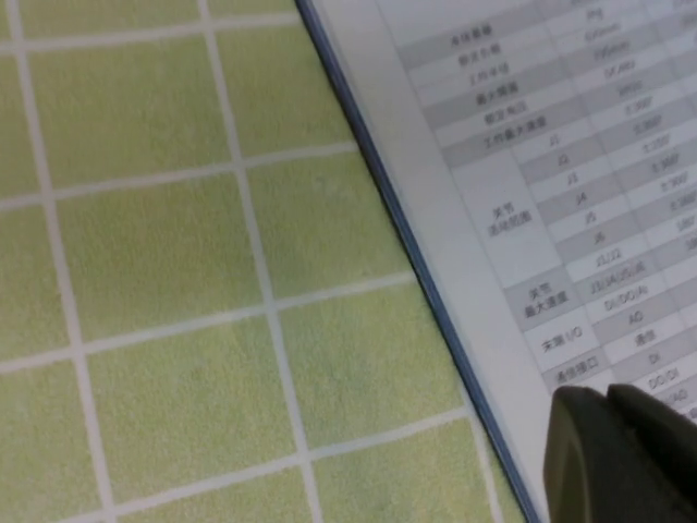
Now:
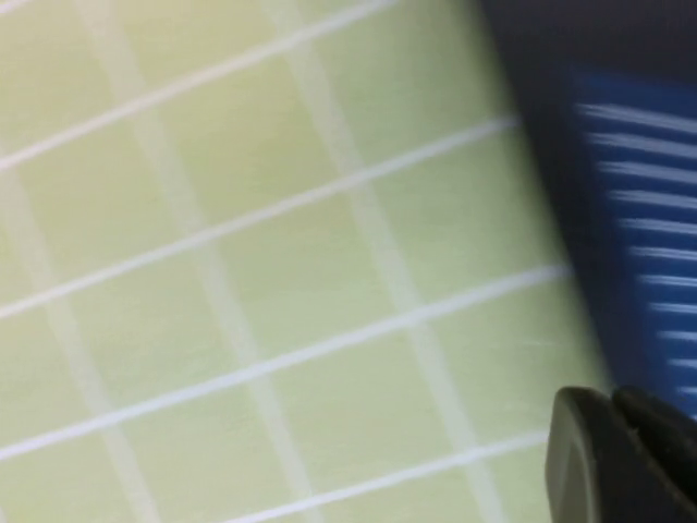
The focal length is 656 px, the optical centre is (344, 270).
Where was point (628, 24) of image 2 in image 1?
out of view
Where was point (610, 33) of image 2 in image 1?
out of view
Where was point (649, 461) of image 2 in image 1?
on the gripper
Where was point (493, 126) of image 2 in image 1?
out of view
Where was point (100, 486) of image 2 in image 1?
out of view
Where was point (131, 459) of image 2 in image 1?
out of view
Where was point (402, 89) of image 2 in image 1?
out of view
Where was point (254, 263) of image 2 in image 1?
out of view
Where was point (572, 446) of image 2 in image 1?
on the gripper
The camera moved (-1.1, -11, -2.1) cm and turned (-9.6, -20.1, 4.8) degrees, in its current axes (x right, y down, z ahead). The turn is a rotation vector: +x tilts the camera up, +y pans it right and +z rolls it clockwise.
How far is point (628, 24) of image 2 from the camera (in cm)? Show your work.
Same point in image 1: out of view, so can't triangulate
Depth ≈ 18.5 cm
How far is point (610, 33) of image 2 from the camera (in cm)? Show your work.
Same point in image 1: out of view, so can't triangulate
Depth ≈ 18.6 cm
